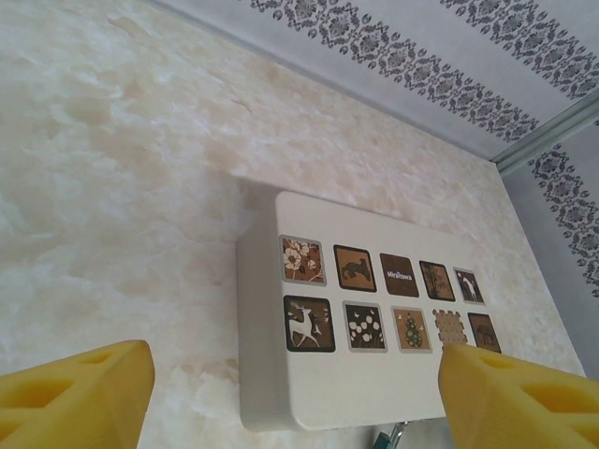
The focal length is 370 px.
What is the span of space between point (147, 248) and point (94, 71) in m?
0.20

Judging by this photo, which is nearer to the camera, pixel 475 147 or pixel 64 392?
pixel 64 392

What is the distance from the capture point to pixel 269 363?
0.851 feet

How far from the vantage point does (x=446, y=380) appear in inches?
3.58

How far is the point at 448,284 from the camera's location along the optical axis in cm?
36.3

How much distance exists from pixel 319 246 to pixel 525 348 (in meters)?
0.43

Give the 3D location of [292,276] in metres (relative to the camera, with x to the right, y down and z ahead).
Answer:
(-0.001, 0.036, 0.270)

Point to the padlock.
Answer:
(384,438)

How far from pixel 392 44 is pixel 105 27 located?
1.356 ft

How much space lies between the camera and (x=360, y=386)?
0.26 meters

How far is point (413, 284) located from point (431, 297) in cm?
2.4

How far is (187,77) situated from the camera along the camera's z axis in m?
0.43

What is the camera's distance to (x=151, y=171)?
34.9 centimetres

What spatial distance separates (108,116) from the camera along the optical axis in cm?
35.2

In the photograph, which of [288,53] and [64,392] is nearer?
[64,392]

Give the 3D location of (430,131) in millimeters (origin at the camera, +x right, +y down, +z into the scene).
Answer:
(281, -198, 754)

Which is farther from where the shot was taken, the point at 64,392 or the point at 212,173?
the point at 212,173

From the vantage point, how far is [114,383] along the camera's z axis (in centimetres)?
7.6
